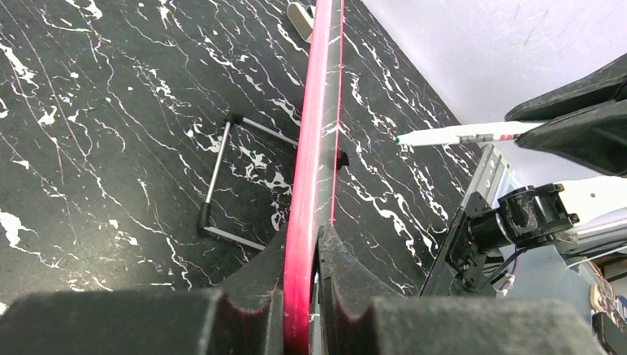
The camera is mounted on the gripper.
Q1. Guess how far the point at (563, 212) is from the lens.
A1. 0.470 metres

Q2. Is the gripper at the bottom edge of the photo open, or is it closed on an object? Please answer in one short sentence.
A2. The gripper is closed on a long object.

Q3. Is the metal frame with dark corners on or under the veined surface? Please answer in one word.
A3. On

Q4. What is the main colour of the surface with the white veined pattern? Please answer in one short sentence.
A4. The surface is mainly black.

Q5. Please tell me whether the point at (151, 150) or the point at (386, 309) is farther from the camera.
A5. the point at (151, 150)

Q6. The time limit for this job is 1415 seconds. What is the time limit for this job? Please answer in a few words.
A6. 1415 seconds

